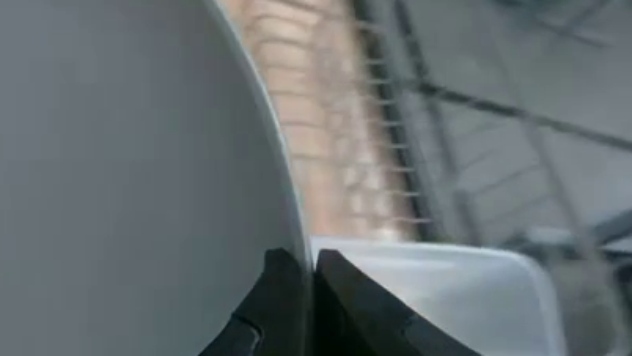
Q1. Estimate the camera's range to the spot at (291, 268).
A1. 9.5 centimeters

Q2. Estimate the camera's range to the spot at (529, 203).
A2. 202.8 centimeters

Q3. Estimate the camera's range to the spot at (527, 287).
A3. 29.8 centimeters

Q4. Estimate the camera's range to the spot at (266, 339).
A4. 6.7 centimeters

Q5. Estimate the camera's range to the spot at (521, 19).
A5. 286.3 centimeters

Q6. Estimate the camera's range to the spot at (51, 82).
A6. 12.1 centimeters

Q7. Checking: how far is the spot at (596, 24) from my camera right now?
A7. 329.0 centimeters

